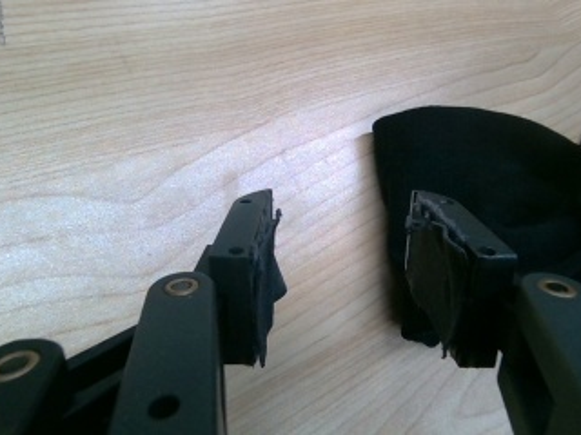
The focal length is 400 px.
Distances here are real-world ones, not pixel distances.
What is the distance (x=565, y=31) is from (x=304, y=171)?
191 mm

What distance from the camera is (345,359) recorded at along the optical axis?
14.0 cm

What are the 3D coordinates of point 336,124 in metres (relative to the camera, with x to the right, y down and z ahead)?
(0.019, -0.039, 0.163)

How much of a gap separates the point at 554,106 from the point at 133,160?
209mm

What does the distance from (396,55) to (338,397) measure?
0.15 m

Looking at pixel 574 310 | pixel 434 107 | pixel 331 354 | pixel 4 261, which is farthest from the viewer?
pixel 434 107

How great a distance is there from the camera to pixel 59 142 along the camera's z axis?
5.16 inches

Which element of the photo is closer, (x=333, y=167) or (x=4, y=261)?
(x=4, y=261)

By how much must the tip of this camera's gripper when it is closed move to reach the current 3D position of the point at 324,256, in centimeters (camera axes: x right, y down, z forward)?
(-0.1, 1.3, 3.6)

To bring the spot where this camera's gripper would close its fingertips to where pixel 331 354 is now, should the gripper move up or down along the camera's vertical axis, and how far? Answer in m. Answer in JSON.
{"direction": "down", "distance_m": 0.047}

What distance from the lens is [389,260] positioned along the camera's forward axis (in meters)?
0.15

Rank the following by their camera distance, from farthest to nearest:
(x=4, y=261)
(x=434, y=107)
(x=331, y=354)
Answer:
1. (x=434, y=107)
2. (x=331, y=354)
3. (x=4, y=261)

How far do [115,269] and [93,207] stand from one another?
0.02 meters

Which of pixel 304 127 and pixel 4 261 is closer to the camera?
pixel 4 261

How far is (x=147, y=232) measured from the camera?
0.13m

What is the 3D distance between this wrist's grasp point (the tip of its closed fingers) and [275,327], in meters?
0.05

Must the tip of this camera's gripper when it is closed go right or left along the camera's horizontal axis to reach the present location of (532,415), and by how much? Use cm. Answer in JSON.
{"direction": "right", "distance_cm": 2.6}

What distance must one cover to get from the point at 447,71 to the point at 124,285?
169 mm

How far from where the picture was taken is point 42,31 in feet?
0.45

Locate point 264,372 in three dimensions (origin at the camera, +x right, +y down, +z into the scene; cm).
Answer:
(-0.9, 5.2, 13.1)

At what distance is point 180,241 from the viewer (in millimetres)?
134

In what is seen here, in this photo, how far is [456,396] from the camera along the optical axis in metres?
0.15

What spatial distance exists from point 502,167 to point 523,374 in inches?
4.73

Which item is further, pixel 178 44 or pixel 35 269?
pixel 178 44

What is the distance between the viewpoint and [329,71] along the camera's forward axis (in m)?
0.17

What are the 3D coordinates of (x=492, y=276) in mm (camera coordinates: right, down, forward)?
(37, 11, 70)

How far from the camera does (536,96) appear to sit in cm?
20.1
